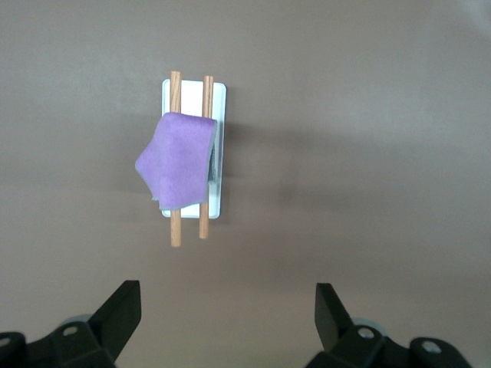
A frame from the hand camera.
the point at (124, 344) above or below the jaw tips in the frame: below
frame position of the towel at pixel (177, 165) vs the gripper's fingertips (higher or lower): higher
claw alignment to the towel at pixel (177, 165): left by 3.3 inches and up by 2.8 inches
